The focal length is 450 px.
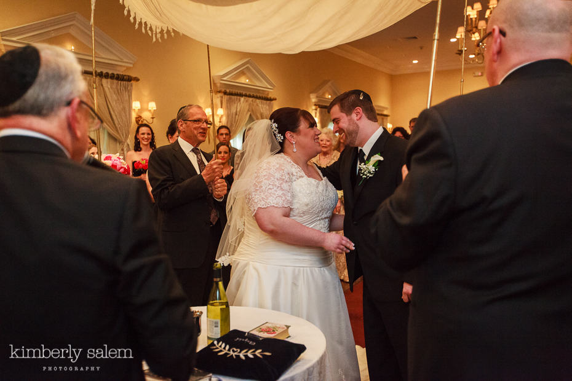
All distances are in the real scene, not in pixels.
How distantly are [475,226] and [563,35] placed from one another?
549mm

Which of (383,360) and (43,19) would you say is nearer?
(383,360)

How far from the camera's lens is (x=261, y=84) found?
9664mm

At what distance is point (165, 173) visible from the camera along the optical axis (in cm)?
338

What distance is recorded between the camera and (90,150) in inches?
178

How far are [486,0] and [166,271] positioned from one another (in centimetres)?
961

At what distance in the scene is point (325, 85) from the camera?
11.6m

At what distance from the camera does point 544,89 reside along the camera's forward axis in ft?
3.75

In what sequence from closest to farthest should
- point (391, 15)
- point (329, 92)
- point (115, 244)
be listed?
point (115, 244), point (391, 15), point (329, 92)

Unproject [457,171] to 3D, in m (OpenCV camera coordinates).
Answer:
(0.42, -0.05, 1.11)

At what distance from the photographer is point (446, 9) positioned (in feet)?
29.7

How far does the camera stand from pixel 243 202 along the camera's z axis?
114 inches

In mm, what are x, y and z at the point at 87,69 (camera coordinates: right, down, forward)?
(-2731, -1667, 6234)

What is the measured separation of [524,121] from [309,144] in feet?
5.73

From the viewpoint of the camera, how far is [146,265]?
95 cm

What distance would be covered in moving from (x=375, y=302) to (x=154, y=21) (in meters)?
2.01

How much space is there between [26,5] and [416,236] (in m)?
6.31

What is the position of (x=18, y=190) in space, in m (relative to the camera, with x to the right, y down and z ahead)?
(-0.54, 0.00, 0.92)

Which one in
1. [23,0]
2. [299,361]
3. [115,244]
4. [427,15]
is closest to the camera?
[115,244]

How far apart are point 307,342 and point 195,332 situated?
0.74 metres

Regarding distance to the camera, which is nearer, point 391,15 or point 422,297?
point 422,297

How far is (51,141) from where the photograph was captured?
0.94m
